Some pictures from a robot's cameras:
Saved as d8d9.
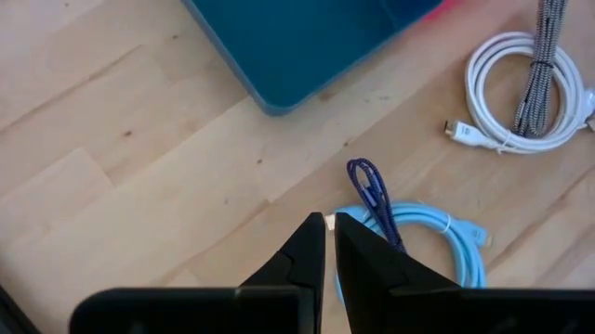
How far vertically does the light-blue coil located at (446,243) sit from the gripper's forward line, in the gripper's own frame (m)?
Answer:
Down 0.118 m
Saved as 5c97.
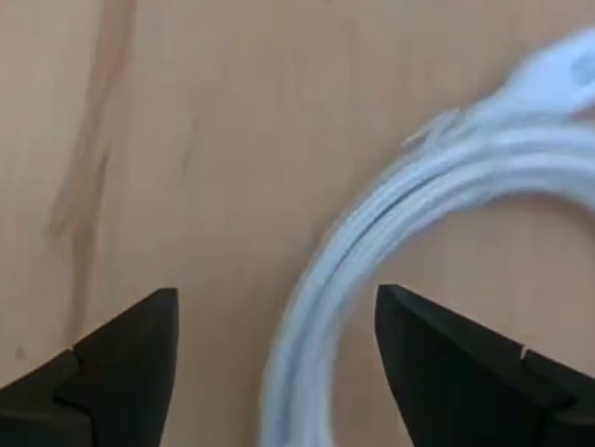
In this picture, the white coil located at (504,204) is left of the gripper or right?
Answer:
Right
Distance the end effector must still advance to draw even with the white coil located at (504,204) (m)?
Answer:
0.036 m
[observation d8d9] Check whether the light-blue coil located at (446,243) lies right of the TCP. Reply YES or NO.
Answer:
YES
